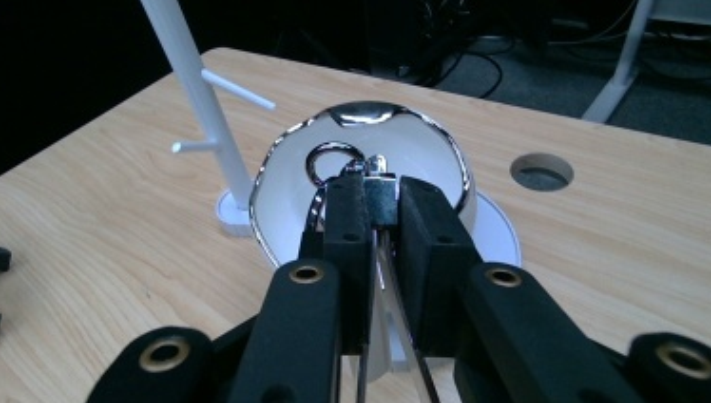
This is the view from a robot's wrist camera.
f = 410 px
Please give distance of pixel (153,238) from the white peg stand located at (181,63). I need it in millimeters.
177 millimeters
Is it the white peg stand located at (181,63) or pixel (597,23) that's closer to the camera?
The white peg stand located at (181,63)
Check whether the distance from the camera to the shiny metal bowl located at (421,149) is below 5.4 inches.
Nope
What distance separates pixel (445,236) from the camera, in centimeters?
7.8 centimeters
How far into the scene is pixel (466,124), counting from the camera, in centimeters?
41.5 centimeters
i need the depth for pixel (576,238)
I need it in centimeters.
30.0 centimeters
